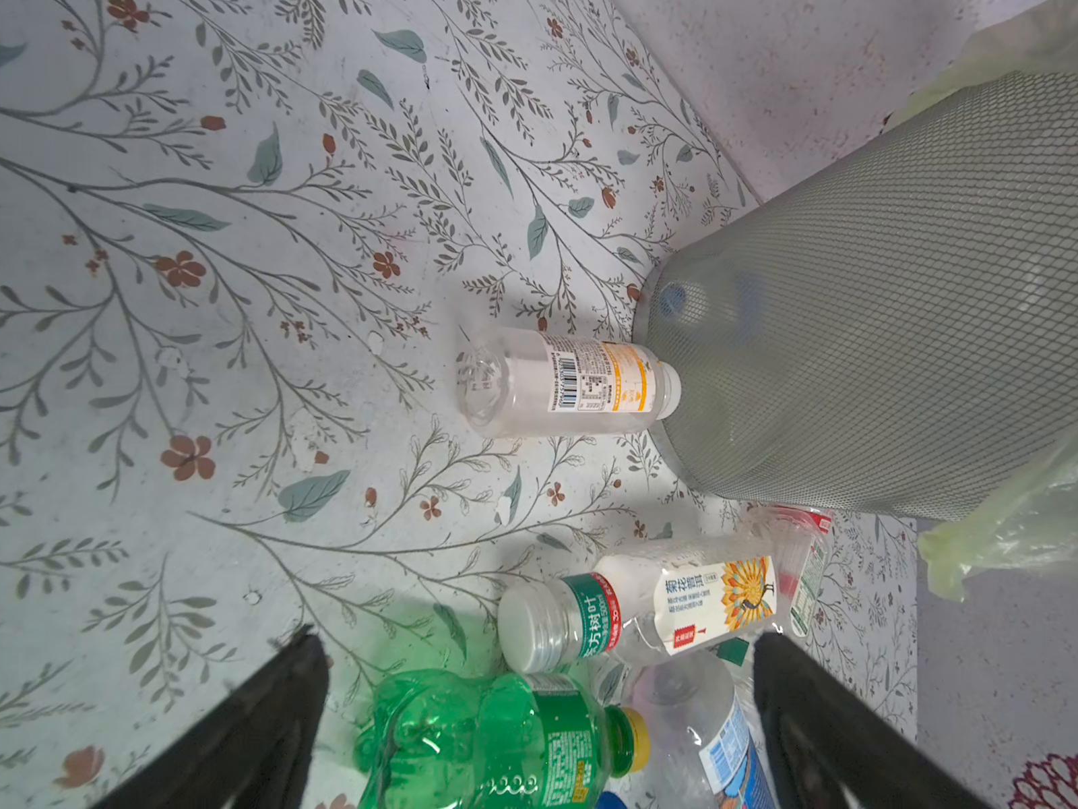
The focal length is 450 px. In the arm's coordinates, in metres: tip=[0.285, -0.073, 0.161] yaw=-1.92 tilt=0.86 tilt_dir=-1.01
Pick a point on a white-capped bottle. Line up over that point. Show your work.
White-capped bottle: at (560, 624)
Where the gripper would land: (349, 564)
Error right in the image ≈ 0.093 m
Error up in the image ≈ -0.031 m
Image right, in the arm's axes = (cos(yaw), sin(yaw)) = (cos(-1.92), sin(-1.92)) = (-0.342, -0.940)
Image up, in the arm's axes = (-sin(yaw), cos(yaw)) = (0.940, -0.342)
Move = error right * image right + error up * image up = 0.093 * (-0.342, -0.940) + (-0.031) * (0.940, -0.342) = (-0.061, -0.077) m
New position = tip + move = (0.285, -0.073) + (-0.061, -0.077) = (0.224, -0.150) m
Distance to move = sqrt((-0.061)^2 + (-0.077)^2) = 0.098 m
Lined up to begin with (within 0.02 m)? 0.098 >= 0.02, so no
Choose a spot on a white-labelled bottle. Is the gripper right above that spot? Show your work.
White-labelled bottle: at (707, 602)
Where the gripper would land: (349, 564)
Error right in the image ≈ 0.193 m
Error up in the image ≈ -0.031 m
Image right, in the arm's axes = (cos(yaw), sin(yaw)) = (cos(-1.92), sin(-1.92)) = (-0.342, -0.940)
Image up, in the arm's axes = (-sin(yaw), cos(yaw)) = (0.940, -0.342)
Move = error right * image right + error up * image up = 0.193 * (-0.342, -0.940) + (-0.031) * (0.940, -0.342) = (-0.095, -0.171) m
New position = tip + move = (0.285, -0.073) + (-0.095, -0.171) = (0.190, -0.244) m
Distance to move = sqrt((-0.095)^2 + (-0.171)^2) = 0.196 m
Lined up (within 0.02 m)? 0.196 >= 0.02, so no
